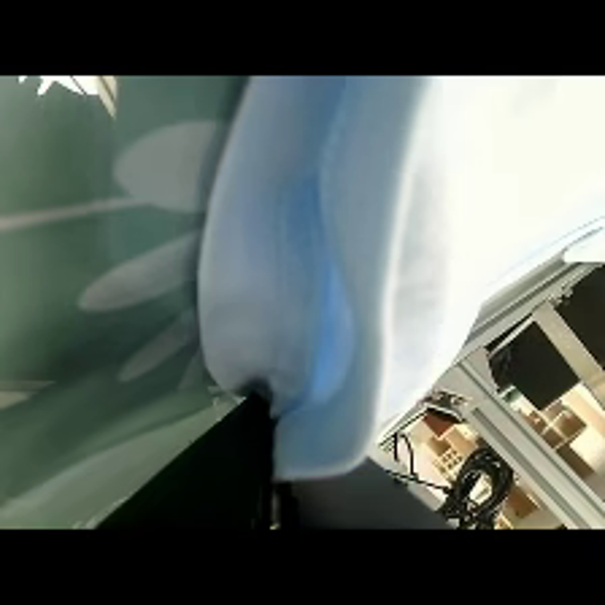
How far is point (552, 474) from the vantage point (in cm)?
41.7

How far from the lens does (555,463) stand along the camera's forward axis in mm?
419

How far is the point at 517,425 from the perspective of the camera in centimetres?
41.5

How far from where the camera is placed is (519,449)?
413 millimetres

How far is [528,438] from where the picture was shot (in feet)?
1.362
